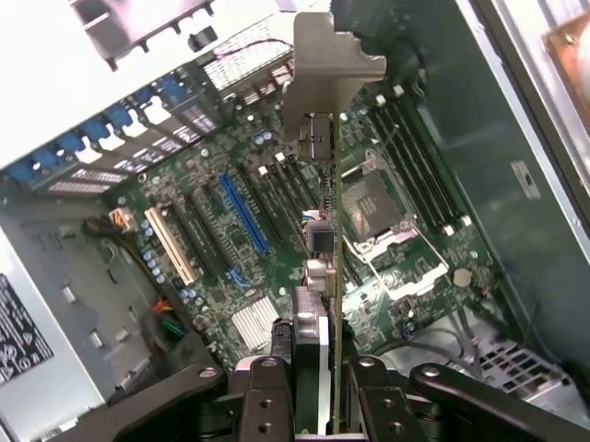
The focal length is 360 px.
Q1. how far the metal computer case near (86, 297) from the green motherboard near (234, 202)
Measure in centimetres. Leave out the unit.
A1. 15.5

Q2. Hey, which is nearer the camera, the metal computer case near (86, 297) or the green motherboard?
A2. metal computer case

